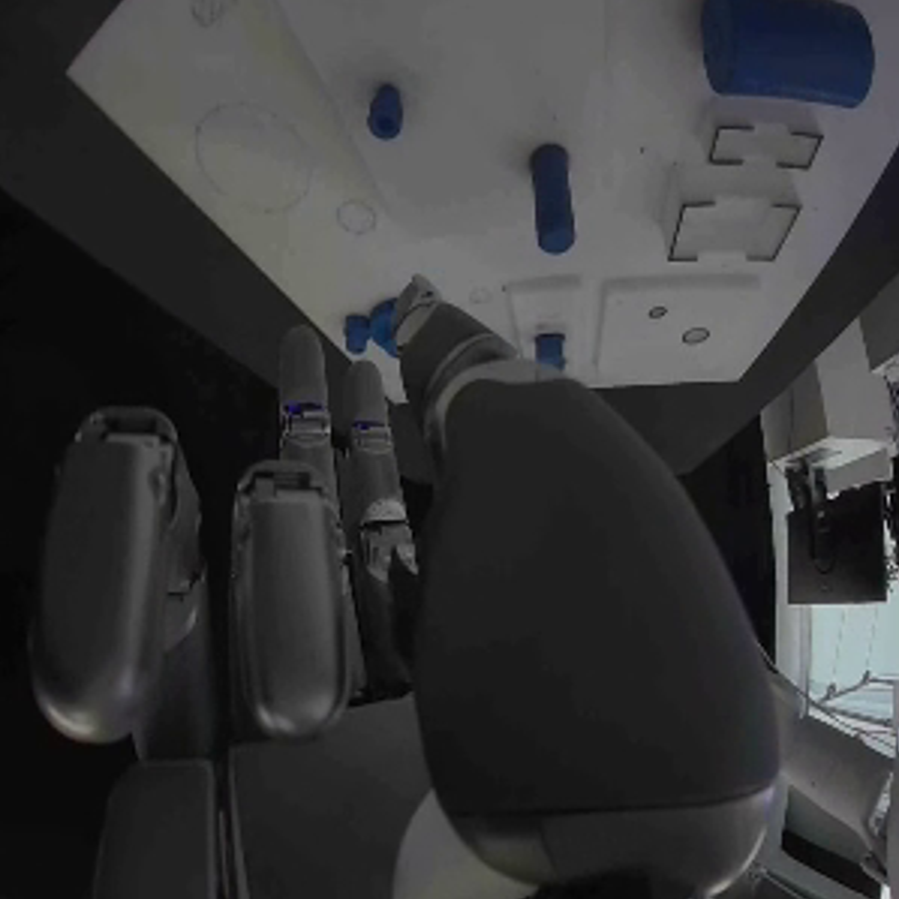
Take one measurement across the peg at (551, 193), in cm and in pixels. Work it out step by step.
Physical size: about 4.2 cm
Endpoints: (547, 145), (557, 252)
Size in the image = sqrt((557 - 547)^2 + (252 - 145)^2) = 107 px
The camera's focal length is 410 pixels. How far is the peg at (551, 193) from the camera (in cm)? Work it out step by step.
Distance = focal length * physical size / size in the image = 410 * 4.2 / 107 = 16.1 cm
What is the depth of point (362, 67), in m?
0.124
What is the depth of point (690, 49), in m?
0.109
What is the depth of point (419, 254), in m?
0.236
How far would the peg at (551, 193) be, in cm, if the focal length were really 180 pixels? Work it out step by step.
Distance = focal length * physical size / size in the image = 180 * 4.2 / 107 = 7.1 cm
